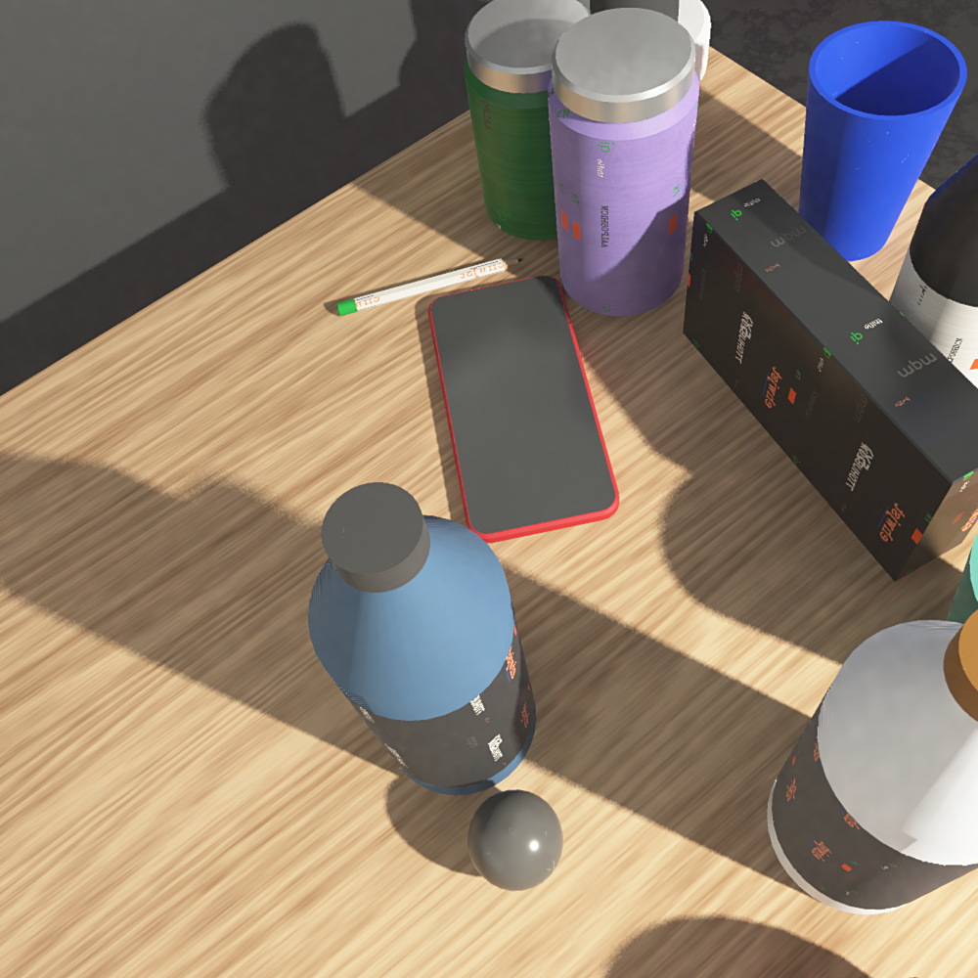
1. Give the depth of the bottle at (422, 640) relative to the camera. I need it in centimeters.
30.4 cm from the camera.
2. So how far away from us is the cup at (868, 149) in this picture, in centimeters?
It's roughly 47.2 cm from the lens.
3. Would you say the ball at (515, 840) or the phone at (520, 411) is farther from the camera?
I think the phone.
